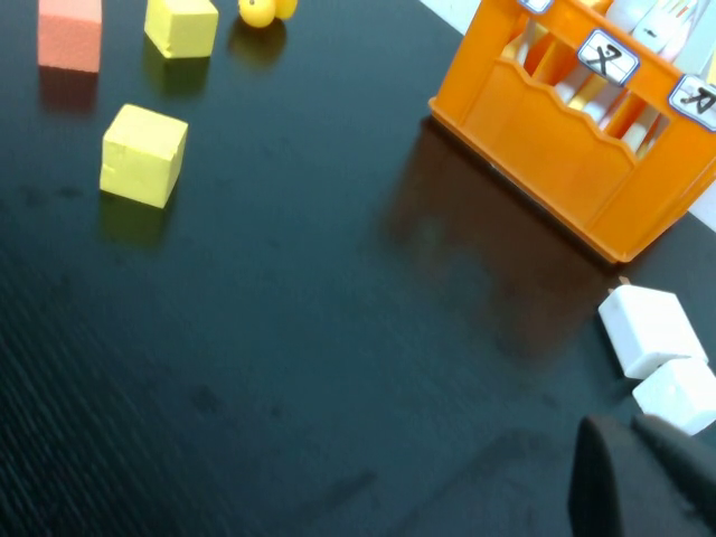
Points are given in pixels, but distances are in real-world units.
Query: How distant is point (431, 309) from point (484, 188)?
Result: 13.8 cm
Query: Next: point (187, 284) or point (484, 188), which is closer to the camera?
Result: Point (187, 284)
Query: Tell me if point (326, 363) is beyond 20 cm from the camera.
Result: Yes
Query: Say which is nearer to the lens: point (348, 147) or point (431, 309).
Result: Point (431, 309)
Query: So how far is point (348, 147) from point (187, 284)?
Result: 17.1 cm
